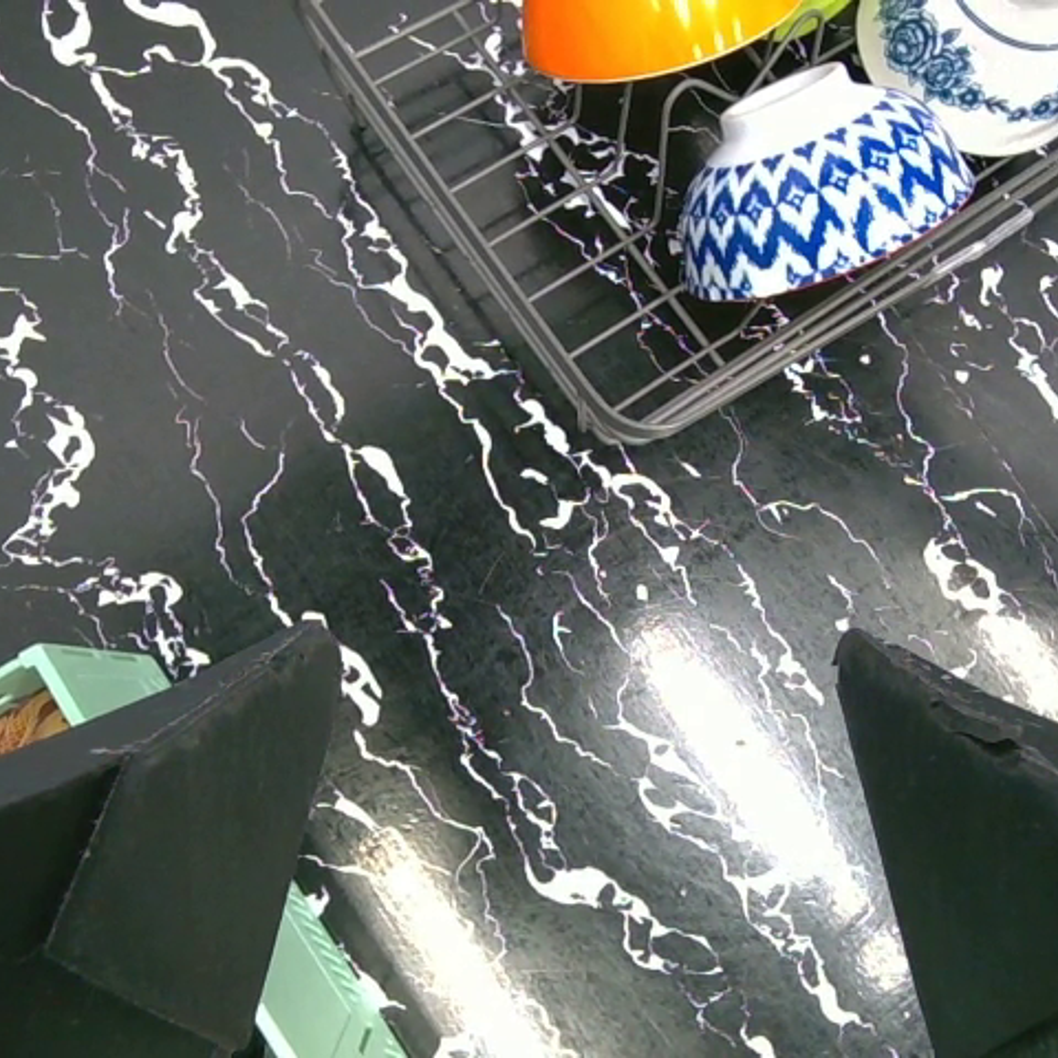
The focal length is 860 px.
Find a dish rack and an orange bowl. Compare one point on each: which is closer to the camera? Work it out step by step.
Dish rack: at (543, 177), depth ≈ 40.0 cm
Orange bowl: at (591, 42), depth ≈ 32.8 cm
Comparison: 32.8 < 40.0
Answer: orange bowl
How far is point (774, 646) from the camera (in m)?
0.37
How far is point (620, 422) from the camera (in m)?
0.38
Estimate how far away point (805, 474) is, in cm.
39.0
